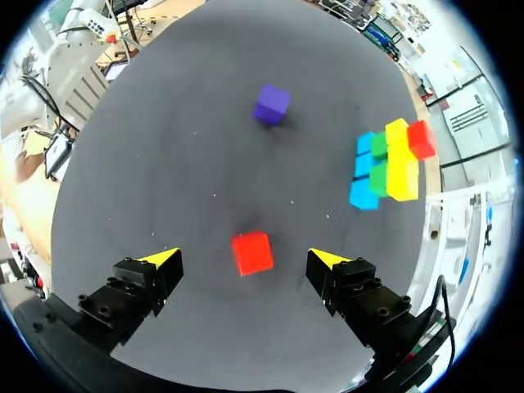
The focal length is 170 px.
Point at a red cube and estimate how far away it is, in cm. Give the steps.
Location: (251, 252)
Edges: (234, 256), (271, 249)
Span in the image = √((271 − 234)² + (256 − 249)²) = 38 px
True span ≈ 3.1 cm
Distance from the camera = focal length × true span ÷ span in the image = 170 × 3.1 ÷ 38 = 13.9 cm
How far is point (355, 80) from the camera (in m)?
0.240
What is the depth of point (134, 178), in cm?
15.3
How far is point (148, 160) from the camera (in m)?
0.158
